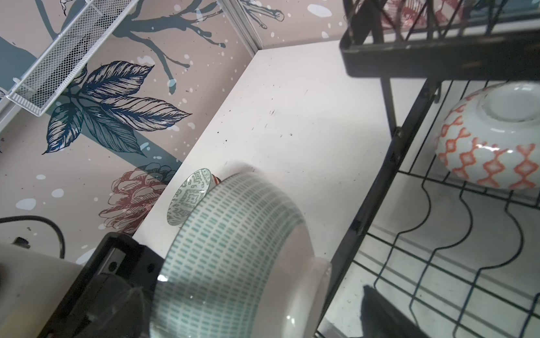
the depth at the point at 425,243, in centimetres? 27.5
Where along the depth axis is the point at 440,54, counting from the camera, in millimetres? 99
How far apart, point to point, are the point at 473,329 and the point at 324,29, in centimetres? 61.4
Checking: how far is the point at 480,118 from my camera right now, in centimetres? 24.2
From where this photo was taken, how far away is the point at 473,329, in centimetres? 22.3
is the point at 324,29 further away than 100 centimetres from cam no
